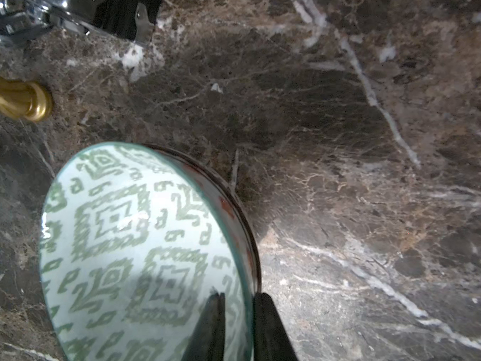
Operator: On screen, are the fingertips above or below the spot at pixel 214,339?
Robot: above
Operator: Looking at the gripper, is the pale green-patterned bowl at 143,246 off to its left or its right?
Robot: left
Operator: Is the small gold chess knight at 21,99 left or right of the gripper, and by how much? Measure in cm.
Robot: left by 15.6 cm
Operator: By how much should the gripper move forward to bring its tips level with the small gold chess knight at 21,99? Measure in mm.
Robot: 111 mm
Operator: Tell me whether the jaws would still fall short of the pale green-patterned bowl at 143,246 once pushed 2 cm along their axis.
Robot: yes
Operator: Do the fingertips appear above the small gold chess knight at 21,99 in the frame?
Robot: no
